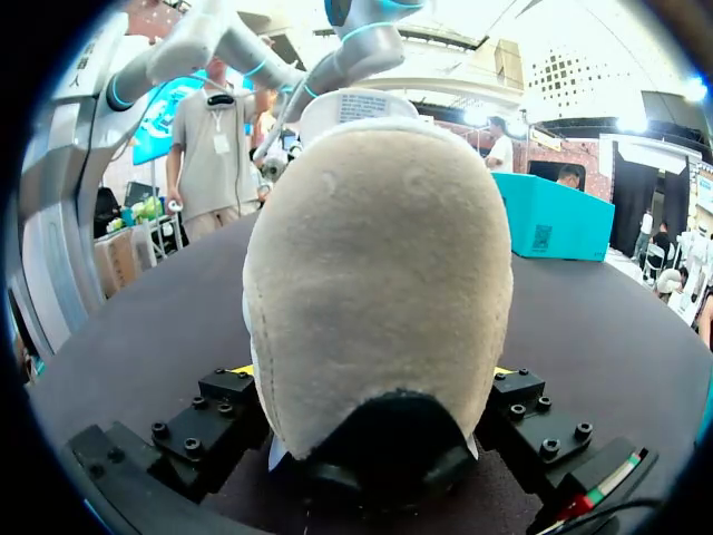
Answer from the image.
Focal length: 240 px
I'd like the distance from the camera to the teal shoebox located at [550, 217].
Its depth is about 0.31 meters.
How far does the teal shoebox located at [550, 217] sit from the surface at [472, 109]?
6.65 meters
Could you check if the surface at [182, 287] is closer to the camera than 0.54 meters? True or false?
true
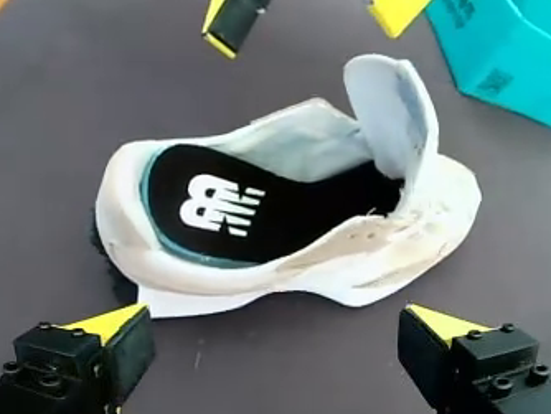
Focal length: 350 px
I'd like the distance from the camera to the tongue located at [395, 106].
Its depth is about 0.15 meters.
How far does the dark insole located at [254, 205] sit from the tongue located at [395, 106]?
0.09 meters
Could you check if the dark insole located at [254, 205] is closer to the camera than 0.099 meters? True or false?
false
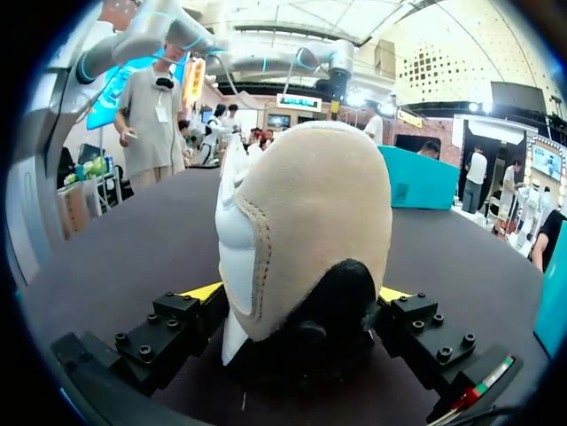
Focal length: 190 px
I'd like the distance from the camera to the surface at [411, 103].
Its depth is about 4.50 meters.
How far does the surface at [192, 288] sit from the shoe located at [306, 223]?
0.13 meters
Could you check if the surface at [427, 294] is closer to the camera than 0.06 meters? True or false?
false
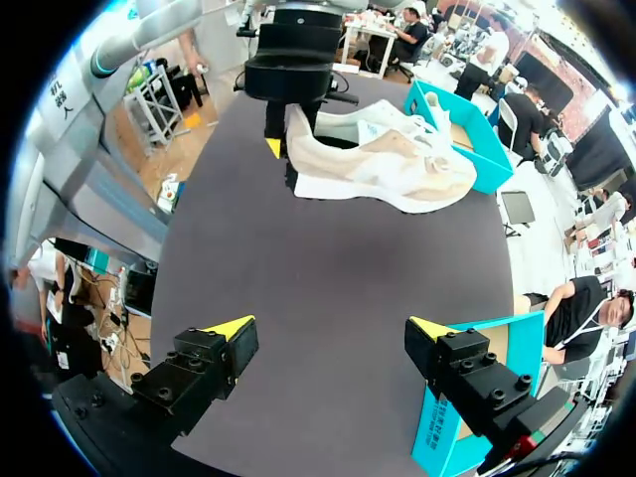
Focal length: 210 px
I'd like the distance from the camera to the teal box located at [470, 129].
Its depth is about 0.63 meters.
How far does the teal box located at [470, 129] sit from the surface at [250, 187]?
0.85 meters
Could you check if the surface at [326, 303] is closer to the camera than 0.16 meters? True or false?
false
